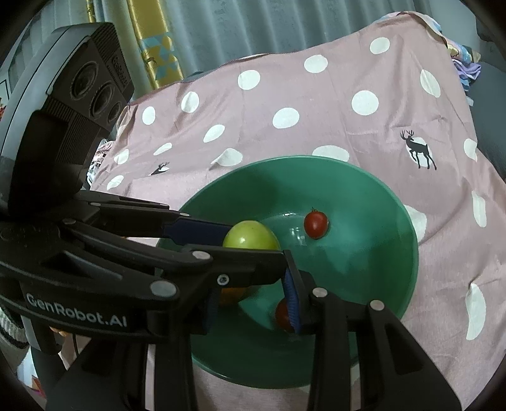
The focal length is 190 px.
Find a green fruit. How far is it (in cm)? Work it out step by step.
Location: (248, 234)
Edges: (227, 233), (275, 235)
Size in pixels = √((275 − 227)² + (235 − 233)²) = 48 px
Actual size ≈ 2.7 cm
Depth = focal length × actual size ÷ size in pixels = 190 × 2.7 ÷ 48 = 10.7 cm
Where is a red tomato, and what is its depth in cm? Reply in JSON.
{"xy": [315, 221], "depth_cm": 20.3}
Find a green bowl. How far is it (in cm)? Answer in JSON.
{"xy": [366, 257], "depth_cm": 16.1}
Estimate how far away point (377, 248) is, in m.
0.148
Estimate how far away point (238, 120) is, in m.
0.493
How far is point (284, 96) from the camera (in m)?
0.450
